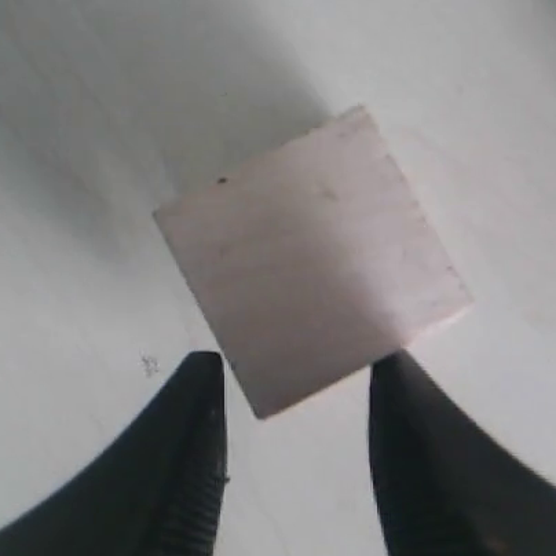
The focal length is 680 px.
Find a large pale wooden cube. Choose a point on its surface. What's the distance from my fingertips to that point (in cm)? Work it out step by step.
Where the fingertips would meet: pixel (299, 401), depth ≈ 12.0 cm
Large pale wooden cube: pixel (314, 264), depth ≈ 11.3 cm
Forward = object depth - fingertip depth = 11.3 - 12.0 = -0.7 cm
Right of the fingertips ≈ 0.2 cm
Down from the fingertips ≈ -2.5 cm
Distance = √(forward² + right² + down²) = √((-0.7)² + 0.2² + (-2.5)²) = 2.6 cm
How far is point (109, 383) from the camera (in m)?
0.15
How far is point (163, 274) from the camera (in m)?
0.16
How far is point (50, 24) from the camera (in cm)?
16.1
